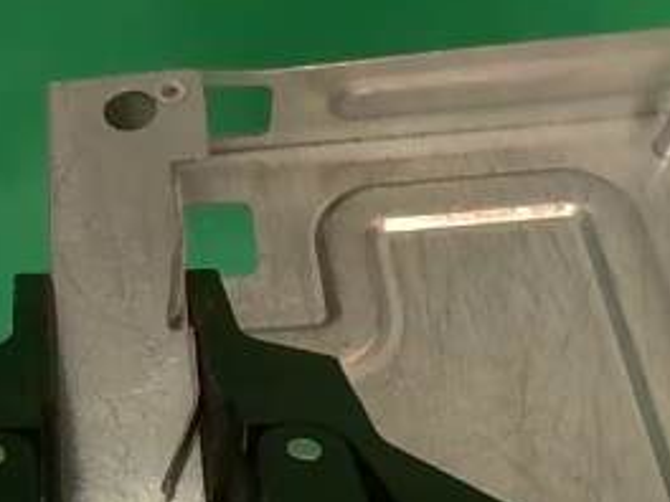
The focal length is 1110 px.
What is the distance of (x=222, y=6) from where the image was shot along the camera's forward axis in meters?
0.31

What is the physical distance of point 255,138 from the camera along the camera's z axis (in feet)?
0.68

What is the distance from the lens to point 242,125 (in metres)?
0.20

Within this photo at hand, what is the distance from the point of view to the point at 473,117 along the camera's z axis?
213 millimetres

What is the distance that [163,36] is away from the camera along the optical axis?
0.31 metres
